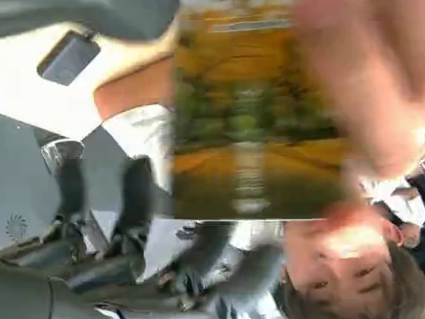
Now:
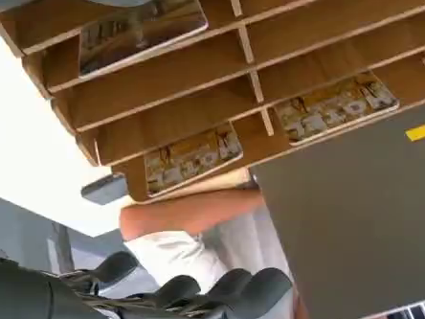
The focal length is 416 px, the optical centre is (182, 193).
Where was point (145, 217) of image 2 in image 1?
[120, 95]
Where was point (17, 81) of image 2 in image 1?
out of view
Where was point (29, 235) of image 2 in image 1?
[39, 196]
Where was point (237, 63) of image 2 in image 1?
out of view
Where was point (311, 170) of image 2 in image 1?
out of view
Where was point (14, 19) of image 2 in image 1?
out of view
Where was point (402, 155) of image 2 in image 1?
out of view
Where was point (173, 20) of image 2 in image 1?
out of view
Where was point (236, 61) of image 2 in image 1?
out of view
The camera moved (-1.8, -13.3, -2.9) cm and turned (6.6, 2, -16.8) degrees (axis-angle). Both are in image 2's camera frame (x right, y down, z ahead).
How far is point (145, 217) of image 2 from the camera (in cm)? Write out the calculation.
Same point in image 1: (120, 95)
Lens distortion: small
Corrected for the turn = (120, 95) rotated by (-6.6, -2, 16.8) degrees = (130, 128)
Shift in y = 128 − 217 = -89 px
Pixels from centre = 128 − 193 = -65 px
Depth = (focal length × move down − pixels from centre × move ahead) / shift = (416 × (-13.3) − (-65) × (-2.9)) / (-89) = (-5532.8 − 188.5) / (-89) = -5721.3 / (-89) = 64.3 cm
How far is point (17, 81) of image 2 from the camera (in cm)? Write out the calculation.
Same point in image 1: out of view, so can't triangulate
Depth by eye ≈ 34.1 cm
